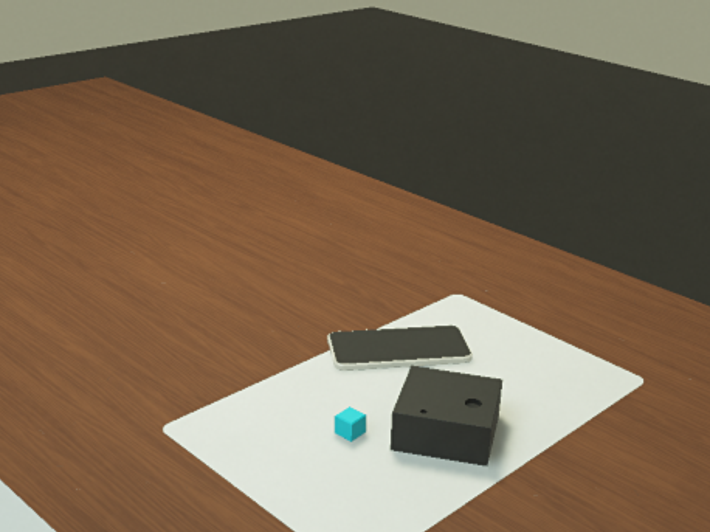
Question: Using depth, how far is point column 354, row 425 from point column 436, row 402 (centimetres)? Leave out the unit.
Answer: 8

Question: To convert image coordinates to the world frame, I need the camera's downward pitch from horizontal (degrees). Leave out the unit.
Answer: 25

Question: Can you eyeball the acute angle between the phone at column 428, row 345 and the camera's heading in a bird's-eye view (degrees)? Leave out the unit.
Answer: 81

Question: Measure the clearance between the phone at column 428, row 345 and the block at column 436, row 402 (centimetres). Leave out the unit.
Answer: 6

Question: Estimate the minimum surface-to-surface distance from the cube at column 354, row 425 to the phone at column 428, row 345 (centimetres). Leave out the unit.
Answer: 10

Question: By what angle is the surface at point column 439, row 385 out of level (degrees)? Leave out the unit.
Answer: 0

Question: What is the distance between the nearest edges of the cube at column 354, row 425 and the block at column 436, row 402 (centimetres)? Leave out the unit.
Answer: 3

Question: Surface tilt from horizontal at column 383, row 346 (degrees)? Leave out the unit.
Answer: 0

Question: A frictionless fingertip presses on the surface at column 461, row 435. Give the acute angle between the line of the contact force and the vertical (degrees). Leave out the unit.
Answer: 90

